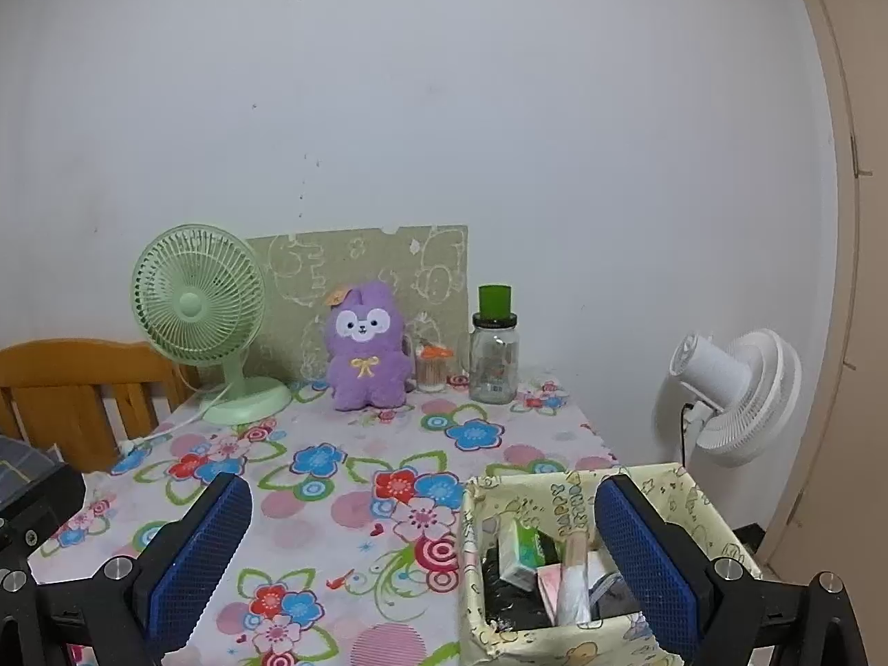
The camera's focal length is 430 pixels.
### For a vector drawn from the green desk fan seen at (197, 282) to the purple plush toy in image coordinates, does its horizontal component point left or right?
Right.

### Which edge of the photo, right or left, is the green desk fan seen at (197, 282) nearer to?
Left.

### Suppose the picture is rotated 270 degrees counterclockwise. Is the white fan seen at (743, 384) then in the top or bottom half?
Bottom.

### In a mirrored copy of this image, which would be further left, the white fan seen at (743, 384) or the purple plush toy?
The white fan.

